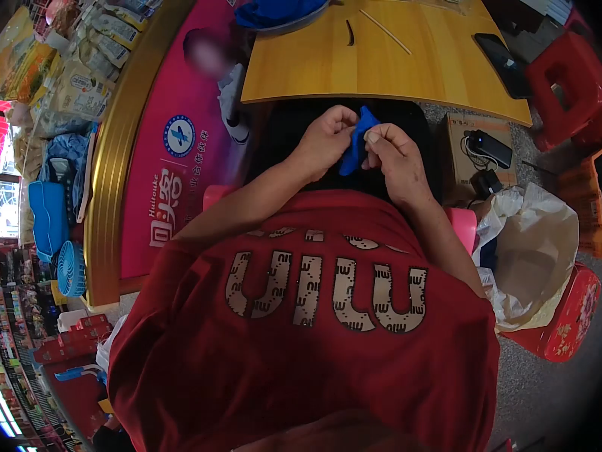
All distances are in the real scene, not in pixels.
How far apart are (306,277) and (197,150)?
0.438 meters

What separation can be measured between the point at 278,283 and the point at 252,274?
2.1 centimetres

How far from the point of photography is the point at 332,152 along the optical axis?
0.268 metres

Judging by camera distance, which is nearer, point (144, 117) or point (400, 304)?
point (400, 304)

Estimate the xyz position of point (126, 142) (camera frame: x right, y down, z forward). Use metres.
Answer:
(-0.284, -0.133, 0.281)

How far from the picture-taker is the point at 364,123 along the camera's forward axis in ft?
0.881

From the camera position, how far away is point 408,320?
0.149 m

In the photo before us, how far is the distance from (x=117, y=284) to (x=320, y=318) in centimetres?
37.3

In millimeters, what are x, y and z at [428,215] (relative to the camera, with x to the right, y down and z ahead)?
(152, -11, 245)

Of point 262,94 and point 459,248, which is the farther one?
point 262,94

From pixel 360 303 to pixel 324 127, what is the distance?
0.205 metres

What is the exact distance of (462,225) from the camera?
287 mm

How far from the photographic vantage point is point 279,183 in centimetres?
26.9

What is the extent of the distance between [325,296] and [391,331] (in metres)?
0.057

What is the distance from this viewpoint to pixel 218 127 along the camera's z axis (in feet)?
1.692

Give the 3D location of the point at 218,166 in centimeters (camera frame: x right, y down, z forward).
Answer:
(-21.1, -15.2, 55.4)

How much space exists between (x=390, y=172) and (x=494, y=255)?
2.330 ft

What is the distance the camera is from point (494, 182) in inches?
20.09

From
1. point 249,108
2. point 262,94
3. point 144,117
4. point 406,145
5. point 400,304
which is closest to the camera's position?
point 400,304

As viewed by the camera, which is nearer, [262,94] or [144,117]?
[144,117]

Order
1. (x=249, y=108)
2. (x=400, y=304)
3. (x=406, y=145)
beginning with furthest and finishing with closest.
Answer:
(x=249, y=108)
(x=406, y=145)
(x=400, y=304)

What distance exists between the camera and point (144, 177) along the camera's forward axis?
0.351 meters

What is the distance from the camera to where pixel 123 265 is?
0.326 meters
